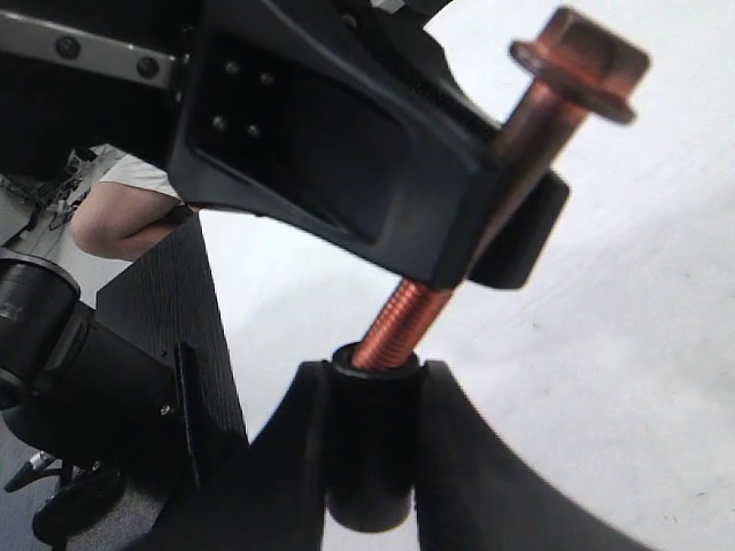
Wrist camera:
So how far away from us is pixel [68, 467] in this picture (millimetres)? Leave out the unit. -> 469
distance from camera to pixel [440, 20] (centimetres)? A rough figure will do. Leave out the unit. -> 65
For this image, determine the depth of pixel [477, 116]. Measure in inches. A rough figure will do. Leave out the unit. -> 4
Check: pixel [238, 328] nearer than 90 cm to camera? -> Yes.
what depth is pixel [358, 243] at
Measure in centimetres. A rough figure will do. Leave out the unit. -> 11
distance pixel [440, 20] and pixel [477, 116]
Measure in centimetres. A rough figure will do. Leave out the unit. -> 60
